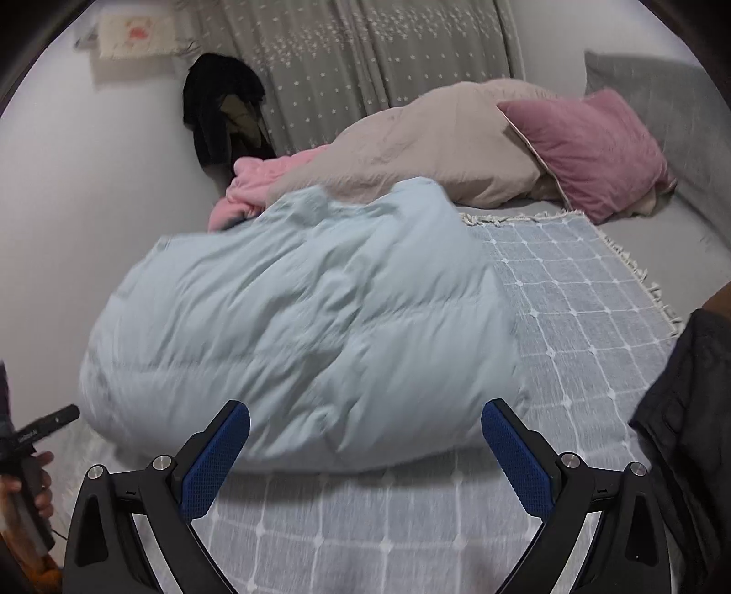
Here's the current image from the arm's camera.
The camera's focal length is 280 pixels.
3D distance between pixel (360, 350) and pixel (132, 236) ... 66.4 inches
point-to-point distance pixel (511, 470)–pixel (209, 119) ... 91.3 inches
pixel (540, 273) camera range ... 15.4 inches
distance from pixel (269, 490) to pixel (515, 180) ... 28.8 inches
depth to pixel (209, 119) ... 56.0 inches
